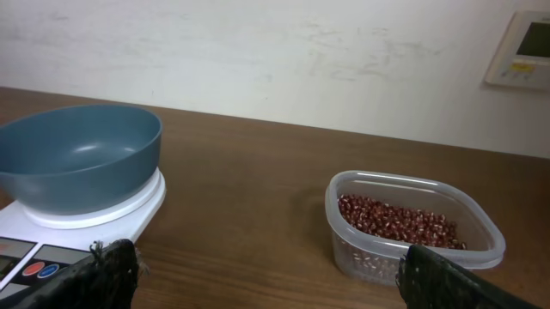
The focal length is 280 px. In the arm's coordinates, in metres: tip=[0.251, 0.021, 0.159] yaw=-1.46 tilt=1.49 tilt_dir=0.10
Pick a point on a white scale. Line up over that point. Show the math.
White scale: at (109, 224)
Going straight down, the gripper lands: below the picture
Offset right in the picture ≈ -0.163 m
Offset up in the picture ≈ 0.153 m
Picture right, in the arm's axes = (cos(yaw), sin(yaw)) = (cos(-1.46), sin(-1.46)) = (0.111, -0.994)
Picture up, in the arm's axes = (-sin(yaw), cos(yaw)) = (0.994, 0.111)
Move = offset right × picture right + offset up × picture up = -0.163 × (0.111, -0.994) + 0.153 × (0.994, 0.111) = (0.134, 0.179) m
Target = tip + move = (0.251, 0.021) + (0.134, 0.179) = (0.385, 0.200) m
Distance to move = √(0.134² + 0.179²) = 0.224 m
Lined up to begin with (within 0.02 m)? 0.224 ≥ 0.02, so no
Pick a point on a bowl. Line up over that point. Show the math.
Bowl: at (81, 150)
Going straight down, the gripper lands: below the picture
Offset right in the picture ≈ -0.246 m
Offset up in the picture ≈ 0.254 m
Picture right, in the arm's axes = (cos(yaw), sin(yaw)) = (cos(-1.46), sin(-1.46)) = (0.111, -0.994)
Picture up, in the arm's axes = (-sin(yaw), cos(yaw)) = (0.994, 0.111)
Move = offset right × picture right + offset up × picture up = -0.246 × (0.111, -0.994) + 0.254 × (0.994, 0.111) = (0.225, 0.273) m
Target = tip + move = (0.251, 0.021) + (0.225, 0.273) = (0.476, 0.294) m
Distance to move = √(0.225² + 0.273²) = 0.354 m
Lined up to begin with (within 0.02 m)? 0.354 ≥ 0.02, so no
